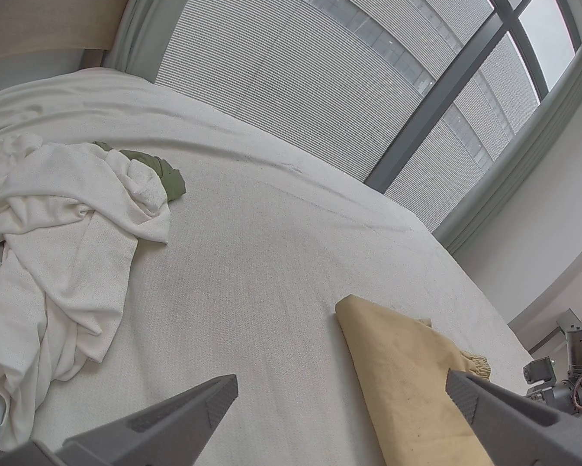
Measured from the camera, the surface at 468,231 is 1422 millimeters away.
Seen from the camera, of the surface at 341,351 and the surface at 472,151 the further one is the surface at 472,151.
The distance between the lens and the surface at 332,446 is 130 millimeters.
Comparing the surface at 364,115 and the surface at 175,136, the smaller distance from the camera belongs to the surface at 175,136.
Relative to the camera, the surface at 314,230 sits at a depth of 420 millimeters.
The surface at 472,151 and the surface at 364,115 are 836 millimeters apart.
